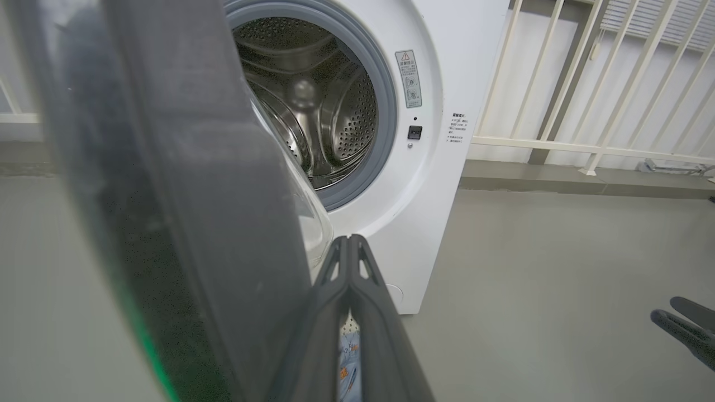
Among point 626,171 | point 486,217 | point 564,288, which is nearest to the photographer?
point 564,288

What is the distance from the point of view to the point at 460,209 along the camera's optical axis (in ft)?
3.79

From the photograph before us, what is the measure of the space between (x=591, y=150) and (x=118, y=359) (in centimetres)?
199.6

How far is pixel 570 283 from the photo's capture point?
0.81 meters

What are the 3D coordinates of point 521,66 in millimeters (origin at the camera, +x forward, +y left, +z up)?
(1235, -750, 595)

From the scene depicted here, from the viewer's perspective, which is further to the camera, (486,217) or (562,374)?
(486,217)

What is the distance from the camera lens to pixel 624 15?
1081 mm

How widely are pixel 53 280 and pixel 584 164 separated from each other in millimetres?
2279

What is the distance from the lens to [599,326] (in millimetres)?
676

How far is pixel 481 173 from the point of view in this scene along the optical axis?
137.1 centimetres

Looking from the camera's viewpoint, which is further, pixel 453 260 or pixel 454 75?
pixel 453 260

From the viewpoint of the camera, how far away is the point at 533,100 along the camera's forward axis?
1.33 m

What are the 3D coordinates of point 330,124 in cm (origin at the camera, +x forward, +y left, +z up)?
(74.1, 7.2, 19.4)

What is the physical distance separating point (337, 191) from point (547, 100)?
1373 mm

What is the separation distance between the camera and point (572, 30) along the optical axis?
3.846 ft

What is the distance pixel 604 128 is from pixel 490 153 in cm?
56.5

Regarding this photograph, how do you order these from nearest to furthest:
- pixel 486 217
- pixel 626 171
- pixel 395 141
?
pixel 395 141 → pixel 486 217 → pixel 626 171

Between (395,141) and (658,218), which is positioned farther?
(658,218)

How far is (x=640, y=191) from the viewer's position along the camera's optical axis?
4.612 feet

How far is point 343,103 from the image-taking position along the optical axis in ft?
2.33

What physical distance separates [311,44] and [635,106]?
166.4 centimetres

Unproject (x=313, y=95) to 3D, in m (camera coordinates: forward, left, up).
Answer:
(0.705, 0.114, 0.260)
